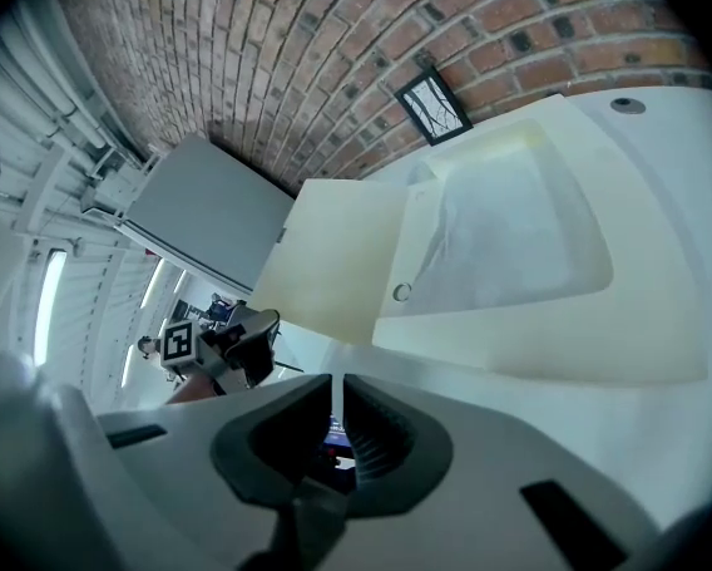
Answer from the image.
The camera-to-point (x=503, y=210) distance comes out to 0.209 meters.
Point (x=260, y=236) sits 0.802 meters from the camera.
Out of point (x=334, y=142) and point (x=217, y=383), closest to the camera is point (x=217, y=383).
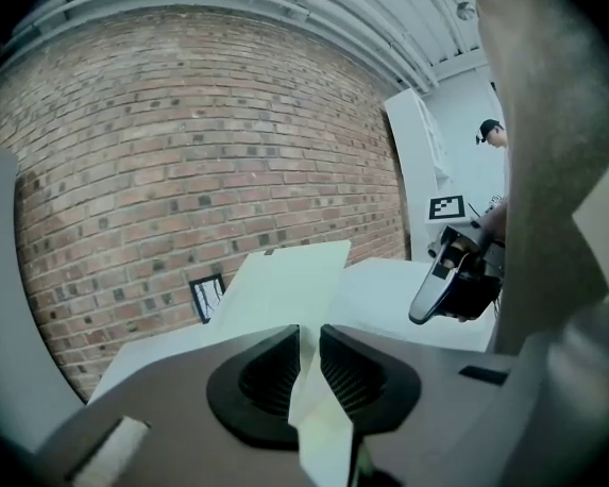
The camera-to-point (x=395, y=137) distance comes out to 1.028 meters.
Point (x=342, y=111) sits 0.835 meters from the camera.
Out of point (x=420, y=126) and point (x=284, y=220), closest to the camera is point (x=284, y=220).
